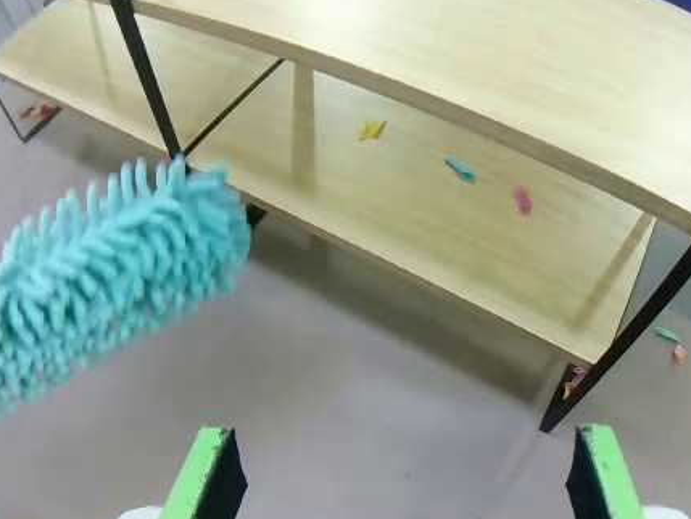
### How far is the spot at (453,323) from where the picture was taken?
around 0.591 metres

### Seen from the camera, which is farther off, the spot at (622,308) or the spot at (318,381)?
the spot at (318,381)

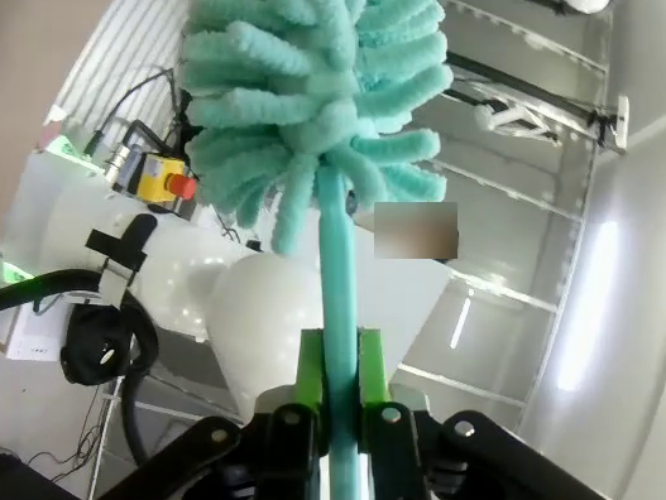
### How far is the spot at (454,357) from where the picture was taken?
around 2.805 metres

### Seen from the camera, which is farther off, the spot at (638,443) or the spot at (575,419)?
the spot at (575,419)

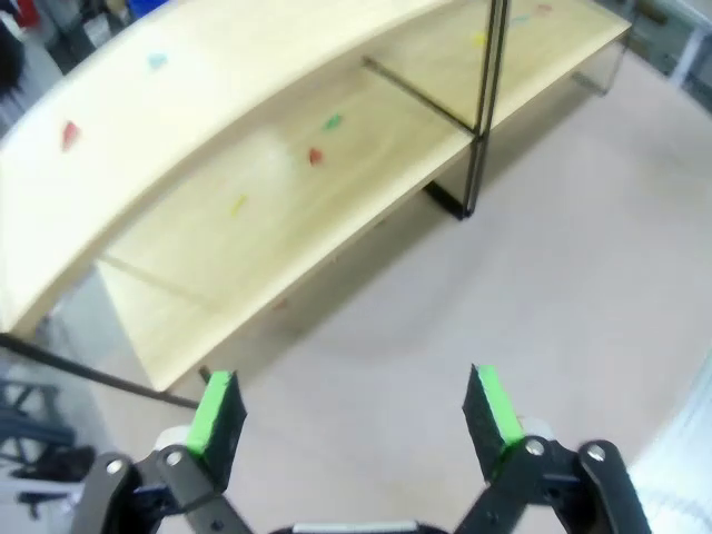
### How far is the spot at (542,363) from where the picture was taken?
around 0.445 metres

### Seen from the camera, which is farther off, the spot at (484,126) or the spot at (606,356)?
the spot at (606,356)

